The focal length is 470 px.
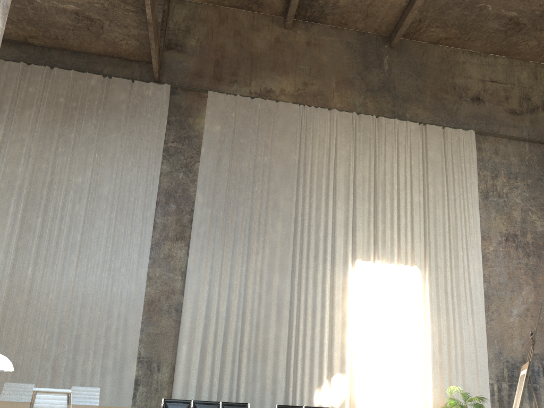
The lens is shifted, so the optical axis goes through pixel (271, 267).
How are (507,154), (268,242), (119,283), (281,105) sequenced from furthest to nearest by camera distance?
(507,154) > (281,105) > (268,242) > (119,283)

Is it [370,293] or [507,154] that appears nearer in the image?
[370,293]

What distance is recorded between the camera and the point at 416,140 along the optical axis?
1308 cm

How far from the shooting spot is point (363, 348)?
11.4m

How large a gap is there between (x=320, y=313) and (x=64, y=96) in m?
8.33

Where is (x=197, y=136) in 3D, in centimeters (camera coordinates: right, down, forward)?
(-193, -342, 1219)

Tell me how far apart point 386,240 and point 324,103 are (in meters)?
4.26

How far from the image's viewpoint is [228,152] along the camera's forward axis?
12.0 meters

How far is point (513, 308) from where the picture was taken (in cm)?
1253

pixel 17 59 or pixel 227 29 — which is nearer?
pixel 17 59

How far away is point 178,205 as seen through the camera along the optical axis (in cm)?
1165

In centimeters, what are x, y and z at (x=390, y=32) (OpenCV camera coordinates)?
(352, -697, 1384)

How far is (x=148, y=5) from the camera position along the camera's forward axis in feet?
32.1

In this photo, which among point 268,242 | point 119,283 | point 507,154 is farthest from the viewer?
point 507,154

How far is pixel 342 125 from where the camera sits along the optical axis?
12.8m

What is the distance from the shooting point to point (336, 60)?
1347cm

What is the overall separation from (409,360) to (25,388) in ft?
27.6

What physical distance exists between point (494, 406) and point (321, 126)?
8532 millimetres

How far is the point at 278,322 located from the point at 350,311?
1.87 m

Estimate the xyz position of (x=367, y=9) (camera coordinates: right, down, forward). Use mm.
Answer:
(2673, -7213, 13087)

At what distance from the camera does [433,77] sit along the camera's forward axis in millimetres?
13908

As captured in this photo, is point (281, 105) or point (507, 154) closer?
point (281, 105)

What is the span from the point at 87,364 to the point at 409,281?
26.3ft
